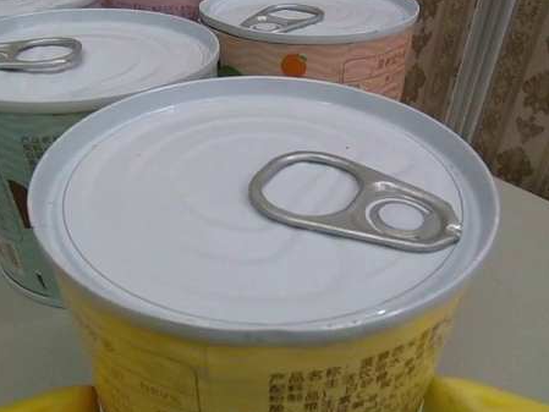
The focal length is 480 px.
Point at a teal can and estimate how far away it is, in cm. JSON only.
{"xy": [12, 82], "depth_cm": 11.2}
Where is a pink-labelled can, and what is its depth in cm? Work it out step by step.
Pixel: (339, 31)
Endpoints: (200, 16), (410, 44)
Size in pixels = sqrt((410 - 200)**2 + (44 - 16)**2) = 212 px
True size ~ 6.8 cm
Depth = focal length * true size / size in pixels = 480 * 6.8 / 212 = 15.4 cm
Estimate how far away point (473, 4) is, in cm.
76.2
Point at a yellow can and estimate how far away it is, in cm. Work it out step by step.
Pixel: (265, 245)
Endpoints: (65, 300), (459, 300)
Size in pixels = 459 - 65 = 394 px
True size ~ 5.4 cm
Depth = focal length * true size / size in pixels = 480 * 5.4 / 394 = 6.6 cm
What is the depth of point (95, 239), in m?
0.067
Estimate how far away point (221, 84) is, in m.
0.105
